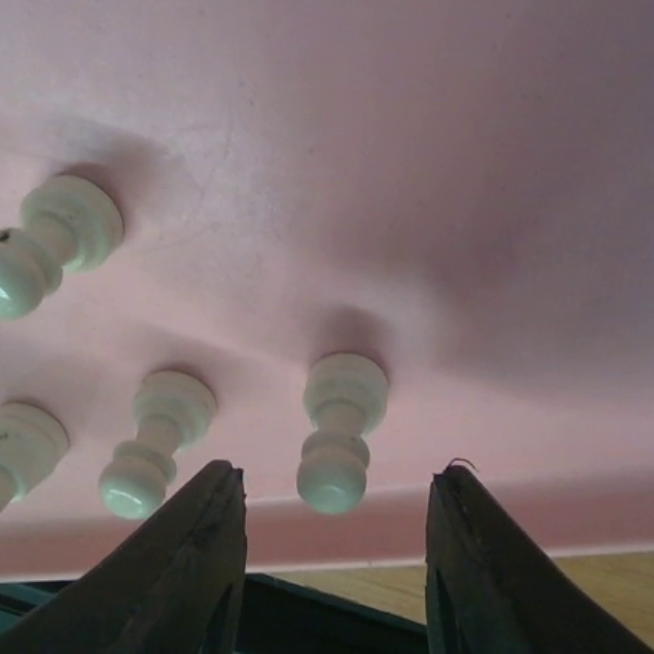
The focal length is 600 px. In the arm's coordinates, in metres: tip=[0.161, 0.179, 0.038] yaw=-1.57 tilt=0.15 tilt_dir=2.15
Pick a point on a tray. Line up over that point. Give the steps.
Tray: at (535, 146)
Spot straight below the gripper: (342, 497)
Offset right in the image ≈ 0.025 m
Offset up in the image ≈ 0.051 m
Image right, in the arm's axes = (cos(yaw), sin(yaw)) = (cos(-1.57), sin(-1.57)) = (0.001, -1.000)
Image up, in the arm's axes = (-sin(yaw), cos(yaw)) = (1.000, 0.001)
Move = offset right × image right + offset up × image up = 0.025 × (0.001, -1.000) + 0.051 × (1.000, 0.001) = (0.051, -0.025) m
Goal = tip + move = (0.161, 0.179) + (0.051, -0.025) = (0.212, 0.154) m
Length of the move = √(0.051² + (-0.025)²) = 0.057 m
Lined up already (within 0.02 m)? 0.057 ≥ 0.02, so no
